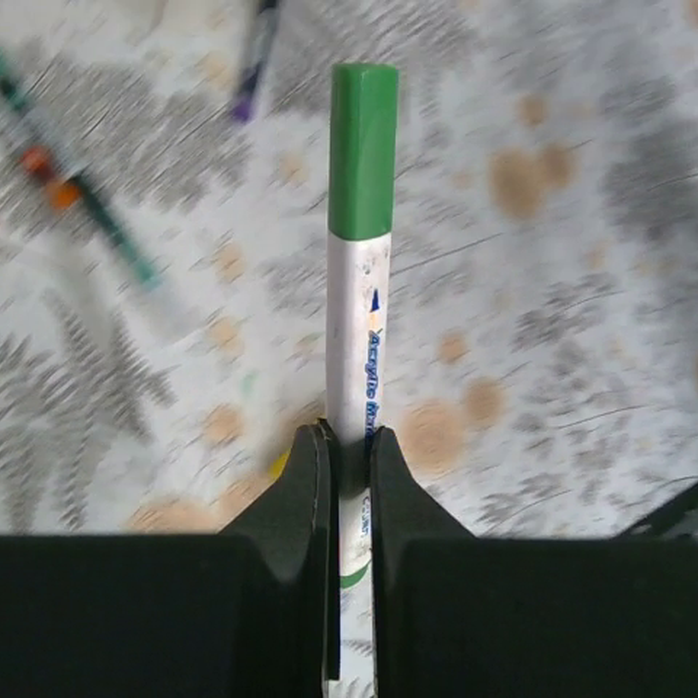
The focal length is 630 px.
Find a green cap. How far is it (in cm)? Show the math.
Position in the image: (367, 83)
Edges: (361, 239), (365, 65)
Span in pixels = √((365 − 361)² + (239 − 65)²) = 174 px
Actual span ≈ 3.0 cm
Distance from the camera = focal length × actual span / span in pixels = 630 × 3.0 / 174 = 10.9 cm
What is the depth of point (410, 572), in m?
0.035
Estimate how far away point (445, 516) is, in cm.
8.9
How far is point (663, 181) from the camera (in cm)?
46.5
